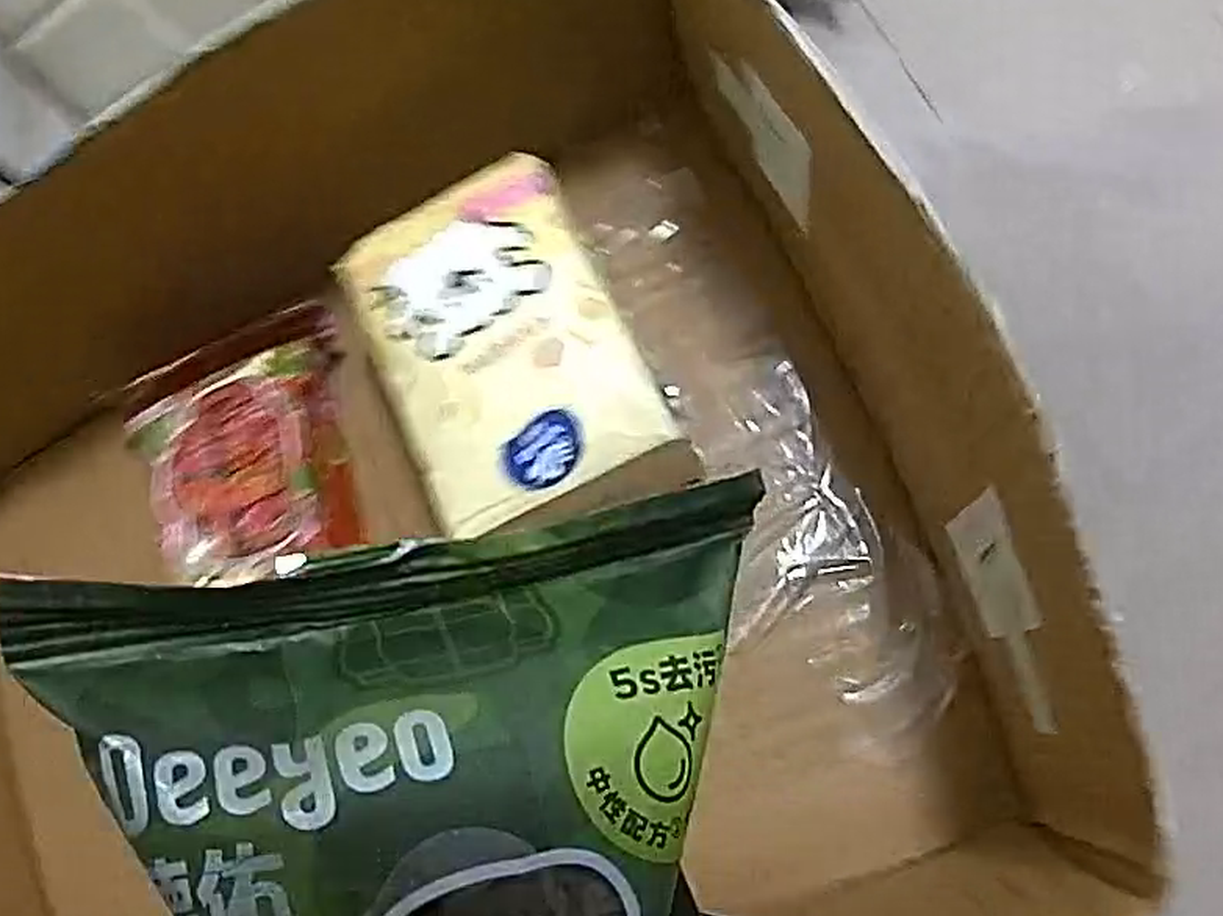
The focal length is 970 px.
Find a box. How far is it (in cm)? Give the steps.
Location: (521, 394)
Opposite edges: (399, 422), (615, 312)
Size in pixels = sqrt((615 - 399)^2 + (422 - 312)^2) = 242 px
True size ≈ 5.8 cm
Distance = focal length * true size / size in pixels = 970 * 5.8 / 242 = 23.2 cm
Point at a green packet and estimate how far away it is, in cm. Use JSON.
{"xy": [399, 783], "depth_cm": 8.2}
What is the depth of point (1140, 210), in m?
0.226
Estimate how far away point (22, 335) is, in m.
0.268
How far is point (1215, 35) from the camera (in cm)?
79.1
